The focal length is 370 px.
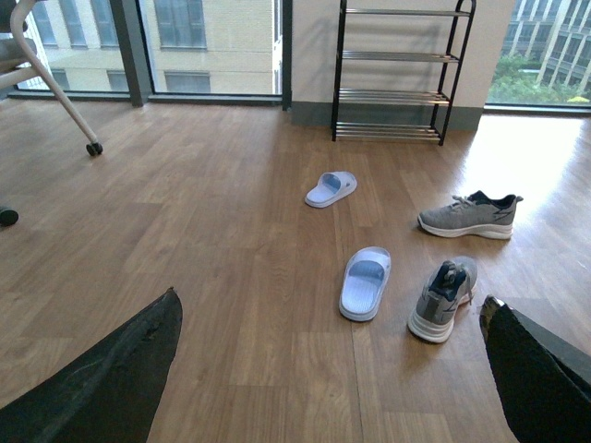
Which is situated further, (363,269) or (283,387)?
(363,269)

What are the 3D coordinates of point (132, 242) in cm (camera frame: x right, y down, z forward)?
(-44.0, 4.2, 99.3)

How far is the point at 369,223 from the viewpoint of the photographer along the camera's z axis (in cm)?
107.3

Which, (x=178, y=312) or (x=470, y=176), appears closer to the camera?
(x=178, y=312)

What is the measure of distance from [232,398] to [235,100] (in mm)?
1790

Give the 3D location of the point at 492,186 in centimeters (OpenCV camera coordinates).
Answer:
(69.2, -14.0, 128.6)

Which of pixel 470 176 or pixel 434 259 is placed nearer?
pixel 434 259

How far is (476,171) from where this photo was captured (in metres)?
1.392

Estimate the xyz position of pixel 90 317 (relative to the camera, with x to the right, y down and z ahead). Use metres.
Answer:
(-0.423, 0.189, 0.757)

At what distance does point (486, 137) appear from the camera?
5.599 ft

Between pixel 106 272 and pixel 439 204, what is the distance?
97.4 centimetres

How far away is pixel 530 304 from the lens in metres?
0.806

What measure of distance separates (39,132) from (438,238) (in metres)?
1.818

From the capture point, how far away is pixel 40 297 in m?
0.804

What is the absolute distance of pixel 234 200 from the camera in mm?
1189

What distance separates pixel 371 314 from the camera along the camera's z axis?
75.8cm

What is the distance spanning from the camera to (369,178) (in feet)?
4.372

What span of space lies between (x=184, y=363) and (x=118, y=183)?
0.849 meters

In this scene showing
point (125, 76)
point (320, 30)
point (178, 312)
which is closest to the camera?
point (178, 312)

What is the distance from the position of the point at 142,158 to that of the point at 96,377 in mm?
1554

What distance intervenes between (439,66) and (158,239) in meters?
1.384

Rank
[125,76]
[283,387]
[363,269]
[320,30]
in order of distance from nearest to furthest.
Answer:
[283,387]
[363,269]
[320,30]
[125,76]

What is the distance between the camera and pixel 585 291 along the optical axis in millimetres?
846
